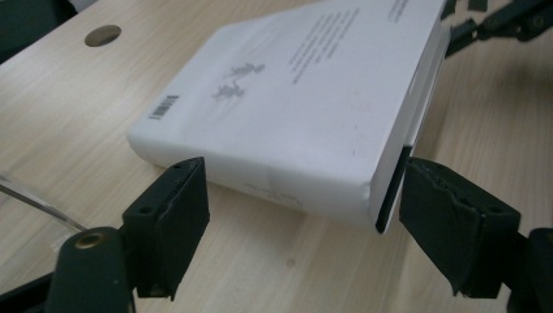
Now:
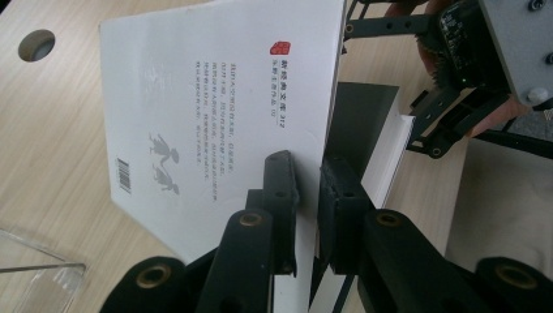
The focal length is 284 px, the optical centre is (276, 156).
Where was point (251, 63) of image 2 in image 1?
out of view
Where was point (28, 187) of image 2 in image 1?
[54, 148]
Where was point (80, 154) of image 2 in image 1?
[116, 124]
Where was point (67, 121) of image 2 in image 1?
[111, 95]
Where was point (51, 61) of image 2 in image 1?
[111, 48]
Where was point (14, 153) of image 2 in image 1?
[52, 117]
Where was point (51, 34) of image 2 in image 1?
[118, 29]
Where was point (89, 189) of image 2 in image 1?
[117, 156]
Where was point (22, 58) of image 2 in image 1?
[88, 44]
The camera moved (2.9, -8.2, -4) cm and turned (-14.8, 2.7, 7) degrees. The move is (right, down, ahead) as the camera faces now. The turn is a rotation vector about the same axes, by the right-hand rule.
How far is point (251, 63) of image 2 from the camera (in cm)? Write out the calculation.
Same point in image 1: out of view, so can't triangulate
Depth by eye ≈ 12.5 cm
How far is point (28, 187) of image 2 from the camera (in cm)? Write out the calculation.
Same point in image 1: (54, 148)
Lens distortion: small
Corrected for the turn = (54, 148) rotated by (14.8, -2.7, -7) degrees = (21, 101)
Shift in y = 101 - 187 = -86 px
Pixels from centre = 101 - 156 = -55 px
Depth = (focal length · move down - pixels from centre · move ahead) / shift = (284 · (-8.2) - (-55) · (-4)) / (-86) = (-2328.8 - 220) / (-86) = -2548.8 / (-86) = 29.6 cm
